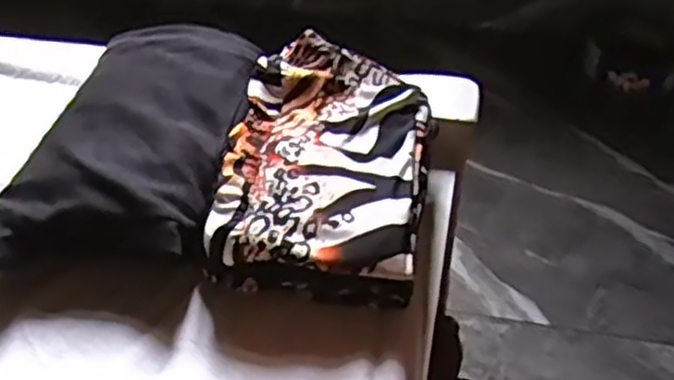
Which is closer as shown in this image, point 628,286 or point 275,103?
point 275,103

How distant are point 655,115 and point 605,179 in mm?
215

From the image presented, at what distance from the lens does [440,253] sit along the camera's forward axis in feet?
2.223

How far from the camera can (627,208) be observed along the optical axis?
1.479m

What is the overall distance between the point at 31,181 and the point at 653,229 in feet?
3.977

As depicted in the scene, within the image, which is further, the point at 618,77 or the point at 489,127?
the point at 618,77

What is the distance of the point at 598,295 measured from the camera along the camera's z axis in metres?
1.282

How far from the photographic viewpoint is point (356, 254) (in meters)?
0.516

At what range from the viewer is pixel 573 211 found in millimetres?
1450

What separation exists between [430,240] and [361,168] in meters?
0.134

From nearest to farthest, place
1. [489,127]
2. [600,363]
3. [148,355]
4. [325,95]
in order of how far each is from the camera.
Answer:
[148,355] < [325,95] < [600,363] < [489,127]

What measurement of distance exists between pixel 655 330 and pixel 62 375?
0.974 m

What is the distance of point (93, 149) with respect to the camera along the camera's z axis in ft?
1.877

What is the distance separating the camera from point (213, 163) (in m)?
0.562

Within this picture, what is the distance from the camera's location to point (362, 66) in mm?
675

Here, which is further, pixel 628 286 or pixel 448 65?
pixel 448 65

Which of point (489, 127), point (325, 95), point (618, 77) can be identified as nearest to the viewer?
point (325, 95)

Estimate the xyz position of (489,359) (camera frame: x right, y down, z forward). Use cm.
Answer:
(23.0, 25.5, 112.9)

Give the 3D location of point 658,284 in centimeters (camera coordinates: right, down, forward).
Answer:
(56.5, 16.5, 130.3)

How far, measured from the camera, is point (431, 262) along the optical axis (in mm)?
656

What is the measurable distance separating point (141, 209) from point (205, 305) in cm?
8.5

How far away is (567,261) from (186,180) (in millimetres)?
943

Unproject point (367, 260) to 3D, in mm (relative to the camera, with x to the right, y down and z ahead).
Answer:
(21, 49, 516)
